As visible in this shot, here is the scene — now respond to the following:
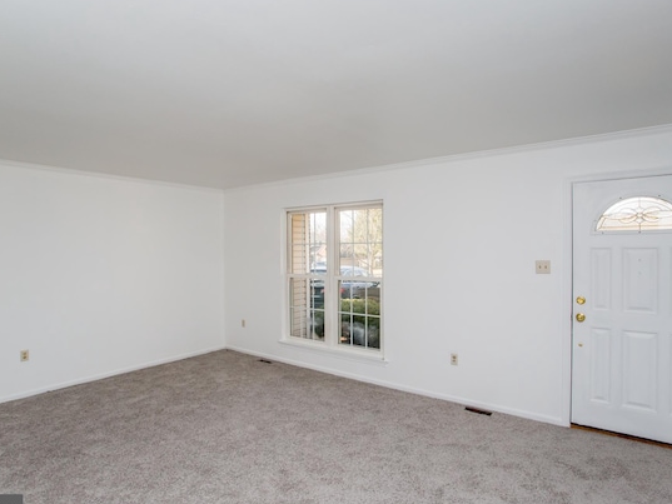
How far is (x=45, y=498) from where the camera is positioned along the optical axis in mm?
2250

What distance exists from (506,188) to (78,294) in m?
4.55

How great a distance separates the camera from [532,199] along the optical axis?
334cm

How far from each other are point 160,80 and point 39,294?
3.20 metres

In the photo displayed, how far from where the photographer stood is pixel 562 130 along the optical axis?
2.92m

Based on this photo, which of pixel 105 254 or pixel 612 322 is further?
pixel 105 254

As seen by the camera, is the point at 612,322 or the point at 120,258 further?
the point at 120,258

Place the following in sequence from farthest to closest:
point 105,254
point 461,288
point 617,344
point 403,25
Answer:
point 105,254 > point 461,288 > point 617,344 > point 403,25

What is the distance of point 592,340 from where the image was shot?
3.13m

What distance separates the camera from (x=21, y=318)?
12.7ft

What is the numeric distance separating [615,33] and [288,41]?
136cm

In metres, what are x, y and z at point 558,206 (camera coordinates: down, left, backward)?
(-0.37, -1.85, -3.23)

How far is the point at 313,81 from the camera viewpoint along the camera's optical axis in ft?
6.78

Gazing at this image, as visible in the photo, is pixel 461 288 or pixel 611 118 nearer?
pixel 611 118

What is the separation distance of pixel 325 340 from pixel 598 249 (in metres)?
2.95

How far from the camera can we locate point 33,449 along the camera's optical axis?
2.80m

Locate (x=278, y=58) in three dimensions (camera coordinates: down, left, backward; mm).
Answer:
(-904, 269, -1818)

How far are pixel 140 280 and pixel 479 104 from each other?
4.29 metres

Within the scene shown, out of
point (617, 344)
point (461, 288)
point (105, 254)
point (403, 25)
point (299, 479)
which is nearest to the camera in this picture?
point (403, 25)

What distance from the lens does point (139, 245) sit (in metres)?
4.80

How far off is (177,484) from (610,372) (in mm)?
3259

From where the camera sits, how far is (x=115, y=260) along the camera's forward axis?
4.58m

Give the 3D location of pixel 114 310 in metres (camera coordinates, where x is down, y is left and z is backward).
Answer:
(0.69, 2.61, -4.57)
